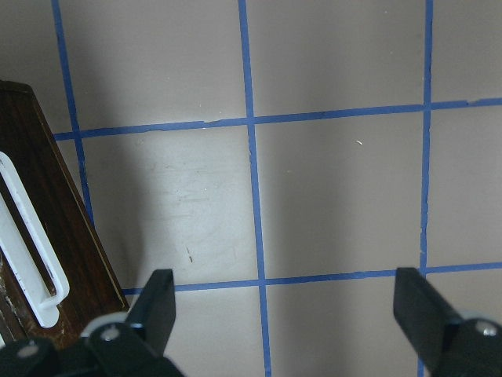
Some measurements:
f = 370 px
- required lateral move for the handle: Left.
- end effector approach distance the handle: 18.3 cm.
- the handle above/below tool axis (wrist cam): 11.8 cm down.
